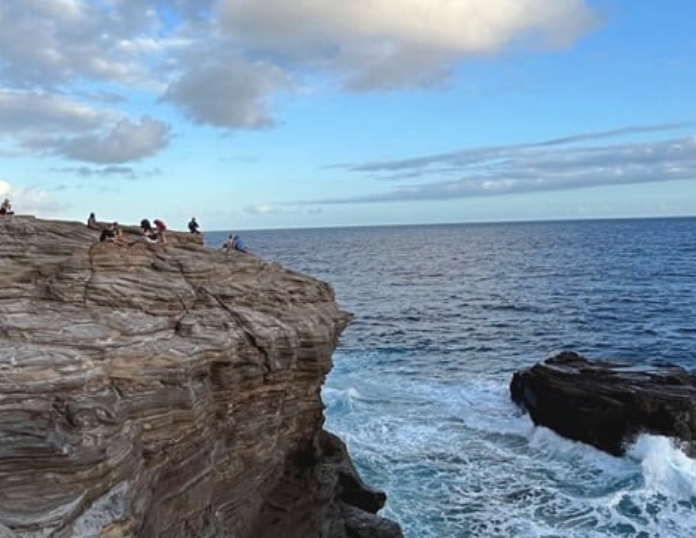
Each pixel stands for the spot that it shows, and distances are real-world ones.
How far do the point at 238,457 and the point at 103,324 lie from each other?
6.44 metres

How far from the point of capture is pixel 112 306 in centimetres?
1676

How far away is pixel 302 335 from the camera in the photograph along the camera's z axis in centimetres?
2095

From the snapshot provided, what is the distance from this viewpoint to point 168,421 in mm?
15531

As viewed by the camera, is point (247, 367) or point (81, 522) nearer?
point (81, 522)

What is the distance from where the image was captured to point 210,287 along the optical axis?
763 inches

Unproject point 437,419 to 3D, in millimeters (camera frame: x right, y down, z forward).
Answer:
(5210, 8892, 39370)

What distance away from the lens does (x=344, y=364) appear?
52.1 metres

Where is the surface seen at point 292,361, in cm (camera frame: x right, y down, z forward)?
(-181, 294, 2063)

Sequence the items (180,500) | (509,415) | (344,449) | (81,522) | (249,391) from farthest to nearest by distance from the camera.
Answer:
(509,415)
(344,449)
(249,391)
(180,500)
(81,522)

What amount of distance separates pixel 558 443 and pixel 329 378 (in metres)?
17.7

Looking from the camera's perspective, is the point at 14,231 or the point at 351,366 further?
the point at 351,366

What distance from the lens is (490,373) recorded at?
48.4 meters

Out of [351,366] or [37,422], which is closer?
[37,422]

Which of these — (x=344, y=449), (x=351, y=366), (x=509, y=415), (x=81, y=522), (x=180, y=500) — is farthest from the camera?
(x=351, y=366)

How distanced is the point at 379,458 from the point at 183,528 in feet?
61.1

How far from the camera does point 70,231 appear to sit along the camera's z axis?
772 inches

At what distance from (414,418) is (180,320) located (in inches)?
976

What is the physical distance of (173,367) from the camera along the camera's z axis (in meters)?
15.6

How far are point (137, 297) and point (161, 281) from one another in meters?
1.14

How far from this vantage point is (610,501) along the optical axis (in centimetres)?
2937

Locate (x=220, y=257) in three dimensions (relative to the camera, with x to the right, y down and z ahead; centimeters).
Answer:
(-422, -37, 2112)

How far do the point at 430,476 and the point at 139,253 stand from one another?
19504mm
